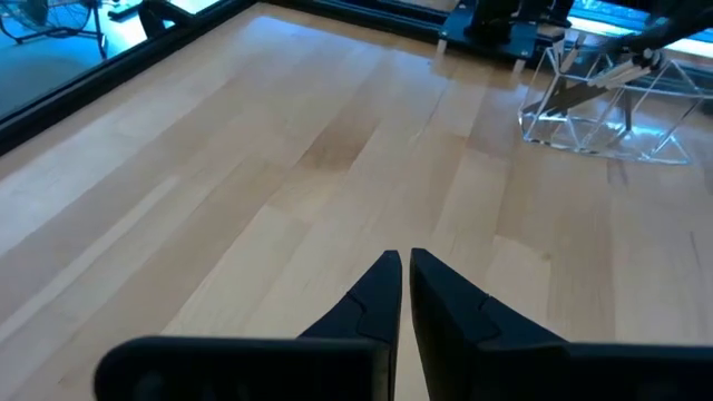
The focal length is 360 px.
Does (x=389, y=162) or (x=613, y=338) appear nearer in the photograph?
(x=613, y=338)

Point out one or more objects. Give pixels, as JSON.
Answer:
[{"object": "clear container", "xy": [603, 100]}]

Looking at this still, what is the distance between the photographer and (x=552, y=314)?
10.42 inches

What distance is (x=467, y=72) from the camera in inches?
19.28

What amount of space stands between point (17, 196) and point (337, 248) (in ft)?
0.895

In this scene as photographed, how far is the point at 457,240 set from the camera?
304mm

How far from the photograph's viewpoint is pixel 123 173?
0.326 metres

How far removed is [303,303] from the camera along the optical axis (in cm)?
25.7

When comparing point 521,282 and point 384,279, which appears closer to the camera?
point 384,279

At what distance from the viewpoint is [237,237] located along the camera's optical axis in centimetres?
29.0

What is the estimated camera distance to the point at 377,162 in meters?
0.360

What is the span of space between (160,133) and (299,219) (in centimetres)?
18.4

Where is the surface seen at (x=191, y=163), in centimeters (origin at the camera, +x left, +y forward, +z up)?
(16.0, 34.1, 3.9)

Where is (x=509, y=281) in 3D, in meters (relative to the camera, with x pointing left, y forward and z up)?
(-0.117, 0.281, -0.060)

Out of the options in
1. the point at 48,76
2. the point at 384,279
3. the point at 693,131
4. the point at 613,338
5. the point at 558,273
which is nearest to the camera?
the point at 384,279

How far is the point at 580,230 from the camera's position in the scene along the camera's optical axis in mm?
321

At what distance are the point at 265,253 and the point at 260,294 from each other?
0.115ft

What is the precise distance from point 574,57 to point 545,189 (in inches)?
5.05
